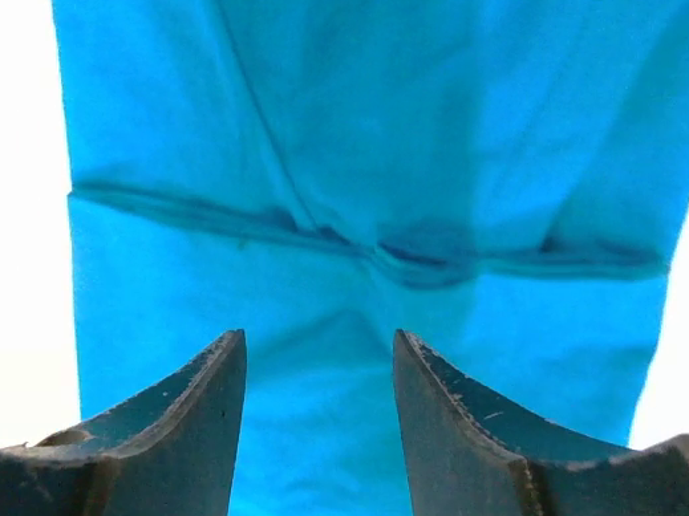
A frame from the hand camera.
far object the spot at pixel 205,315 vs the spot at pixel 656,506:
The spot at pixel 205,315
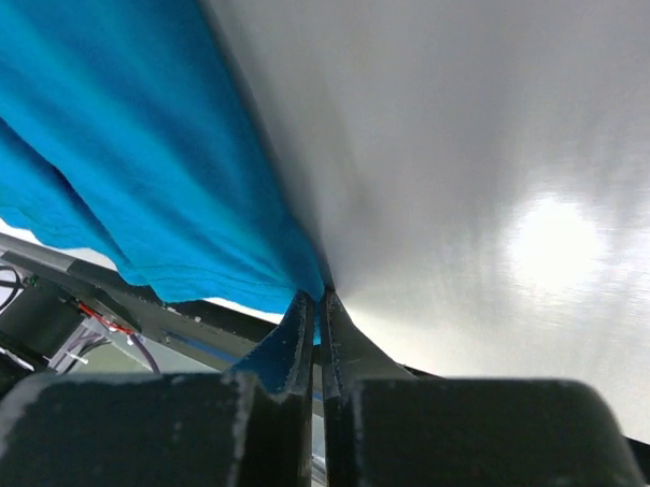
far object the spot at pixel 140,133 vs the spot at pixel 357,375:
The spot at pixel 140,133
